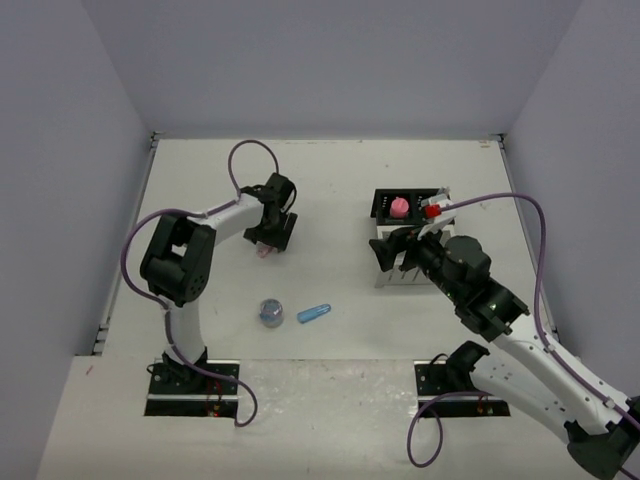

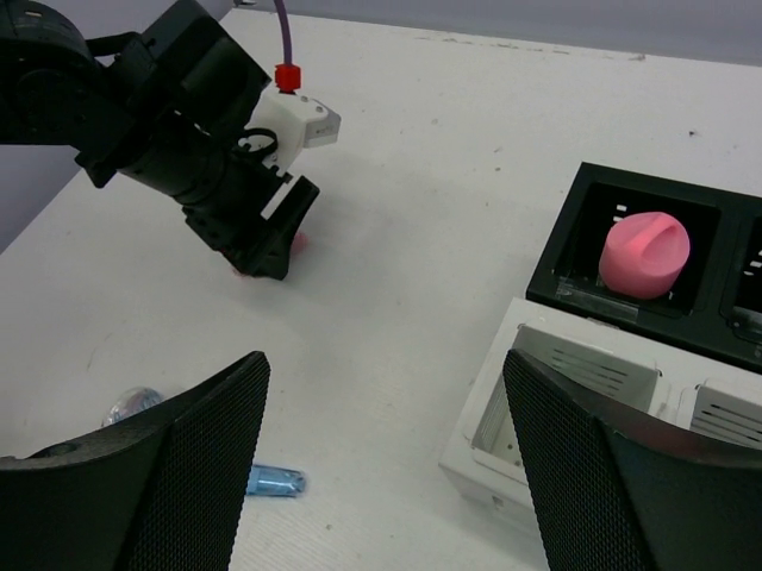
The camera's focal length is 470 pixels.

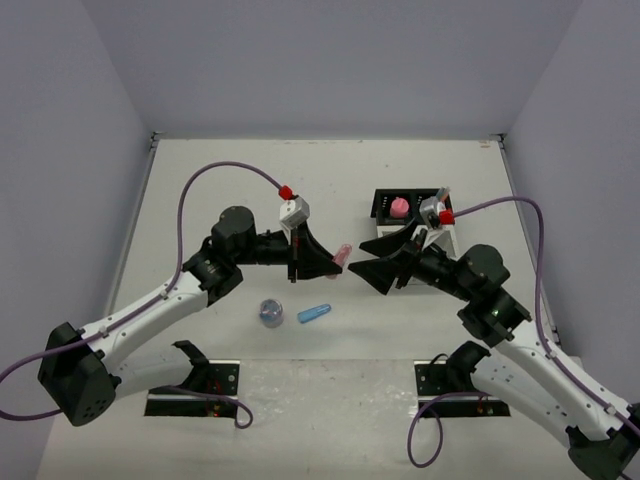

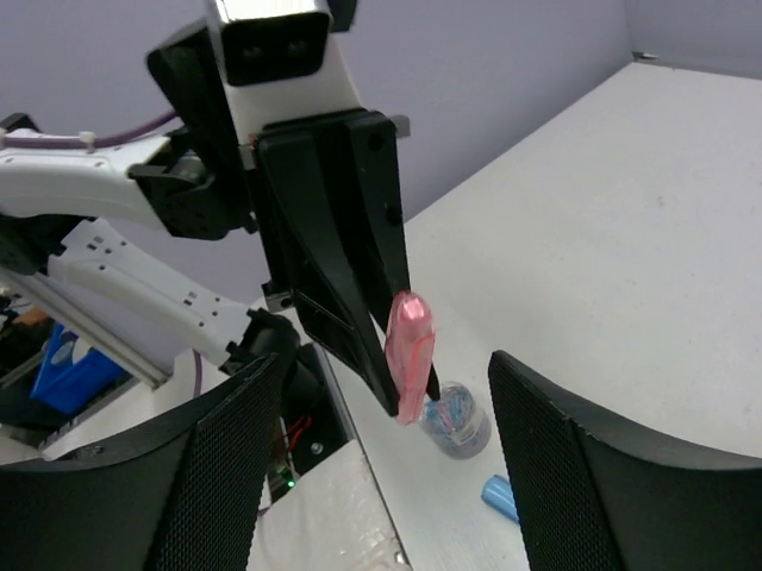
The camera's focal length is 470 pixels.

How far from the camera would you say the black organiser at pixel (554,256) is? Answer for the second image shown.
Approximately 283 mm.
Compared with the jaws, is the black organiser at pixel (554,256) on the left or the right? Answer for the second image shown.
Right, as far as I can tell.
